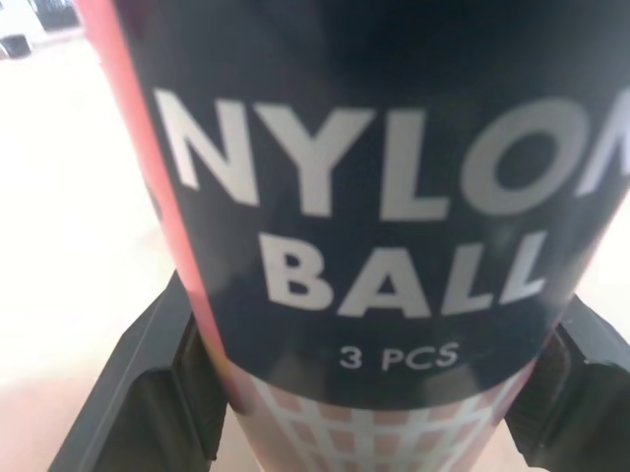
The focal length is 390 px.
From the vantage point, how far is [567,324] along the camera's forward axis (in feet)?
0.204

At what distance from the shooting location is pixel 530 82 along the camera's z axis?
0.111ft

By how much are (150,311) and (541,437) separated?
6.9 cm

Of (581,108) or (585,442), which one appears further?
(585,442)

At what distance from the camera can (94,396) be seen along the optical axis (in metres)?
0.056

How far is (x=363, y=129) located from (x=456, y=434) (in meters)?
0.051

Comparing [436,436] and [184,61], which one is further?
[436,436]

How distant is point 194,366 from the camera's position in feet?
0.203

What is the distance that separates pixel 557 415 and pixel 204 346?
2.29 inches

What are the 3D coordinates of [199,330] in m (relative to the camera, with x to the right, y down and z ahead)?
(-0.018, 0.015, 0.062)

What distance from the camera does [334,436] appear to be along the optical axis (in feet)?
0.190

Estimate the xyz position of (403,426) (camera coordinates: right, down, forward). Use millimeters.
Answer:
(13, 28, 56)

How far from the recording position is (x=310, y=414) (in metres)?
0.056

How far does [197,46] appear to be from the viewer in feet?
0.118

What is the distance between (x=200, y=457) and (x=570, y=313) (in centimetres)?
6.8

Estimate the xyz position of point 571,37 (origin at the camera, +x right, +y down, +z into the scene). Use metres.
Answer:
(0.022, -0.017, 0.032)

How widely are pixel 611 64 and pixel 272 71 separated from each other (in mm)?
31

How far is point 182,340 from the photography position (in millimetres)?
61

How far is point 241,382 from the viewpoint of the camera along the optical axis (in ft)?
0.191

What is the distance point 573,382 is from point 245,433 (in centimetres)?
5.7

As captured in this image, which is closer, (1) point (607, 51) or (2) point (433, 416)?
(1) point (607, 51)
